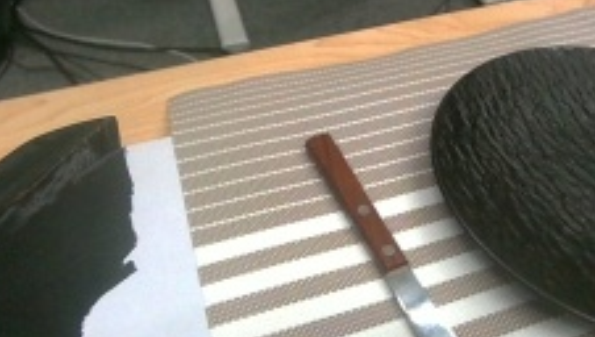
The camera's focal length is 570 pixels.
> depth from camera for the point at (290, 280)
No need to be exact.
28 cm
> Depth to the striped placemat @ (272, 251), please. No need to be exact.
29 cm
> Along the viewing direction, how far away is the knife @ (396, 277)? No need to be exact.
27 cm
> Is the point at (493, 146) at a shallower depth than the point at (122, 35)?
Yep
> Does the point at (69, 117) appear deeper in the image than the point at (401, 251)?
Yep
> Please report the distance between the lens and the point at (232, 225). No need to be exact.
31 cm
